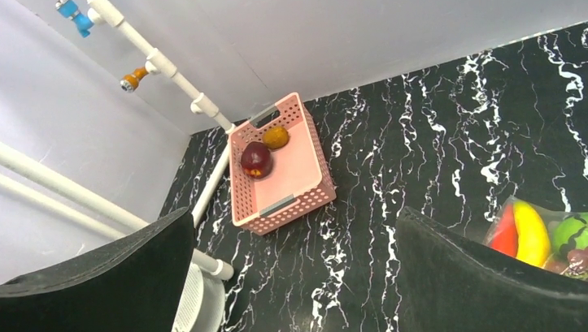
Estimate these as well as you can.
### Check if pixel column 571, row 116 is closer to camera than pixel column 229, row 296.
Yes

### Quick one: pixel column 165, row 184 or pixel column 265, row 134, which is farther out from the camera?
Pixel column 165, row 184 is deeper.

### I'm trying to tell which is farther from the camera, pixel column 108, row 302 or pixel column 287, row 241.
Pixel column 287, row 241 sits farther back.

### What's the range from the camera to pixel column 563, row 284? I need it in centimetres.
I'd estimate 7.4 centimeters.

